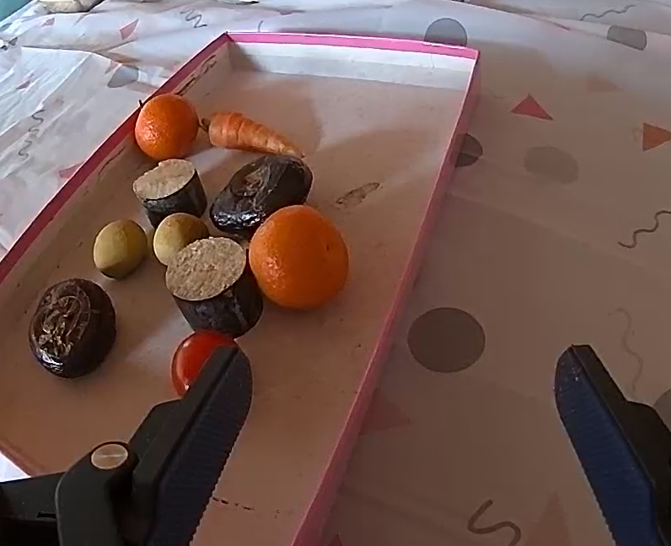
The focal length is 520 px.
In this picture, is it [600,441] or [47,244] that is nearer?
[600,441]

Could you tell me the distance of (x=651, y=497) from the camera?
0.06m

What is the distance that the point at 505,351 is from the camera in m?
0.20

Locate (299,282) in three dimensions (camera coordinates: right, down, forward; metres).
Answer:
(-0.014, 0.004, 0.197)

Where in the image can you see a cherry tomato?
(195,358)

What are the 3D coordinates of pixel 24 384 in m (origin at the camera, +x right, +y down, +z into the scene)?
(-0.148, 0.056, 0.211)

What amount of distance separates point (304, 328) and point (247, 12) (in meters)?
0.33

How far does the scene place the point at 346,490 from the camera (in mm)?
173

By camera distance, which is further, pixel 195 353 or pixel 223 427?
pixel 195 353

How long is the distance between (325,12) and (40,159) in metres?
0.25

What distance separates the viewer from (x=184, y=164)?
0.26m

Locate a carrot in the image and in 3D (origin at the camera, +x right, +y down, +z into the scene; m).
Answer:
(249, 134), at (-0.049, -0.076, 0.281)

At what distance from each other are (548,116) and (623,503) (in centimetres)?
27.2

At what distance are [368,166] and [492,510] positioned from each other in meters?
0.18

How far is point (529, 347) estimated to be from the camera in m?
0.20

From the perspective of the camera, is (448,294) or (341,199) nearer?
(448,294)

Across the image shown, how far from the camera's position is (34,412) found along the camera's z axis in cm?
20.2

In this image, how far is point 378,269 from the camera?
0.744 feet

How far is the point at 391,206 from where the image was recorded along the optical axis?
0.819 ft
